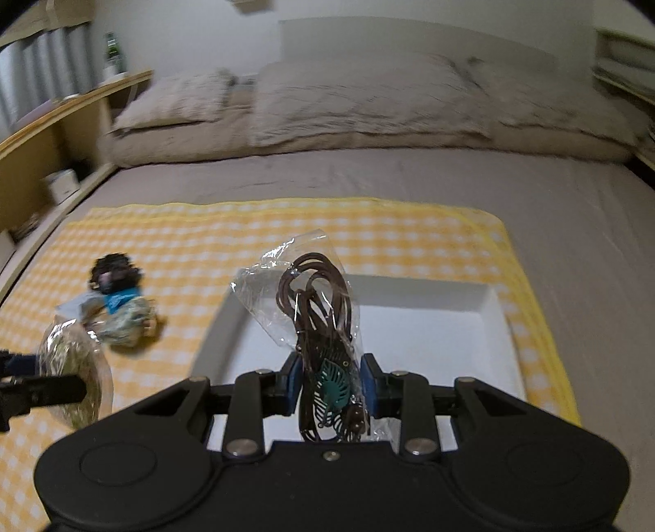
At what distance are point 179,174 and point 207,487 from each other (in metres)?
0.867

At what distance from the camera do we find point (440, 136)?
748mm

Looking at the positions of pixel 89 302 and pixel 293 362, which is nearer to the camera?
pixel 293 362

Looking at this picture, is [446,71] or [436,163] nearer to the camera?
[436,163]

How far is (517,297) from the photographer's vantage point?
1.237ft

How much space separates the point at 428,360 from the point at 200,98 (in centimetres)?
93.2

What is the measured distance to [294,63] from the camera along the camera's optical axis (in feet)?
2.690

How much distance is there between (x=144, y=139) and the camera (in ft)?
2.431

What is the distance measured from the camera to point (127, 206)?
595 millimetres

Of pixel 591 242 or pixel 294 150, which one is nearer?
pixel 591 242

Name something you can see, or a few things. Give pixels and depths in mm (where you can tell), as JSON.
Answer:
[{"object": "brown cord packet", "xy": [315, 310]}, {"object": "white tray", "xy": [430, 323], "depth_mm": 355}]

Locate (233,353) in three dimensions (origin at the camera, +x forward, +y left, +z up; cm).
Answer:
(33.5, 11.9, -8.0)

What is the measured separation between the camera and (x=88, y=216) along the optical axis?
0.577 meters

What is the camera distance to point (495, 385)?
27.1cm

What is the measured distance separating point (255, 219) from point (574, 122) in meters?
1.067

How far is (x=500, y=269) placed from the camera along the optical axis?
41.9cm

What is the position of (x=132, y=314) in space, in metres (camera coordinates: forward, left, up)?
(0.328, 0.261, -0.038)

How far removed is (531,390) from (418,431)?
0.304 metres
